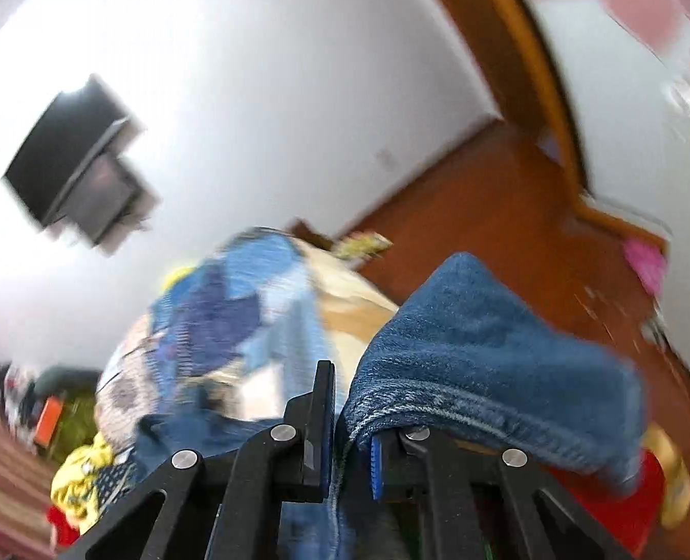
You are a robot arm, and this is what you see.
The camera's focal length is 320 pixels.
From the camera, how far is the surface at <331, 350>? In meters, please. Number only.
0.413

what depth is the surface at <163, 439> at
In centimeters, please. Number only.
42.4

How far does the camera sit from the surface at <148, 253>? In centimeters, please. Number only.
140.8

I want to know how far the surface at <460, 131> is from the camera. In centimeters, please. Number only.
177.9

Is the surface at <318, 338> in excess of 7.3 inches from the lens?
Yes

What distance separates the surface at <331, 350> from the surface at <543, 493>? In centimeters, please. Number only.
37.5

